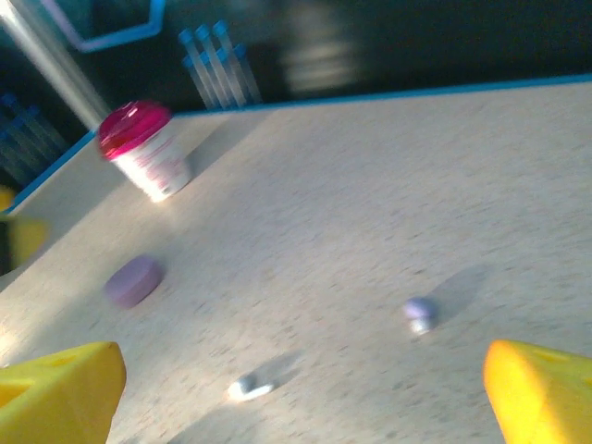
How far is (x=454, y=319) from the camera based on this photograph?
0.269m

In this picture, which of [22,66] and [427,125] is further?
[22,66]

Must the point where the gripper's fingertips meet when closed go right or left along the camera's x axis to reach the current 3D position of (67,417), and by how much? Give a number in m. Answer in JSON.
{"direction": "left", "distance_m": 0.048}

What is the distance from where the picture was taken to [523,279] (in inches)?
10.74

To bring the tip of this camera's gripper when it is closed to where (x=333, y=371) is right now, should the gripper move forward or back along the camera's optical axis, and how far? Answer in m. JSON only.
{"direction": "forward", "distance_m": 0.177}

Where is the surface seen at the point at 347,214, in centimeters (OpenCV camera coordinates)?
(5.2, -1.2, 37.8)

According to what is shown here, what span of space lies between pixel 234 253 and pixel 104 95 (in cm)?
62.4

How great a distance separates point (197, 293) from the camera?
0.367 metres

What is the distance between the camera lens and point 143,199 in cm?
52.6

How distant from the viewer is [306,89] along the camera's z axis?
0.590 meters

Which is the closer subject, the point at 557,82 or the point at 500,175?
the point at 500,175

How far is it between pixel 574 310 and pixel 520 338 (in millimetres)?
43

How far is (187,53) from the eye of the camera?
0.623 m

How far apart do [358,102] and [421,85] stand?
0.300ft

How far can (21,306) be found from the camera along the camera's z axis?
1.454 feet

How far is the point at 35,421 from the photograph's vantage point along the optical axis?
0.065m

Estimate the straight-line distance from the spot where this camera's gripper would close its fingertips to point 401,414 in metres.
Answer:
0.182

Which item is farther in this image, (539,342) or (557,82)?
(557,82)

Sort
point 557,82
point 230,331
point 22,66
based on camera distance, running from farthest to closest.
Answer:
point 22,66, point 557,82, point 230,331

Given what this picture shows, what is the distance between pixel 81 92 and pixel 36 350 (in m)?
0.605

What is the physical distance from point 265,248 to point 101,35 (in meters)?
0.577

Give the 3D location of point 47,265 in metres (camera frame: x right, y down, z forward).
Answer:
(-0.340, 0.055, 0.488)

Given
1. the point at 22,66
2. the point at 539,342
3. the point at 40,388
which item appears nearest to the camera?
the point at 40,388

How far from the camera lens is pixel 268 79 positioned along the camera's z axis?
601mm

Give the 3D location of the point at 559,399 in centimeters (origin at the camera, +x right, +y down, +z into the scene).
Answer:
(5.0, 3.3, 6.8)

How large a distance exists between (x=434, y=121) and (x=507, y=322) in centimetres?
26.9

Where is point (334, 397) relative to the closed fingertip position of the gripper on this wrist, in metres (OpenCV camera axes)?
(0.025, 0.088, 0.165)
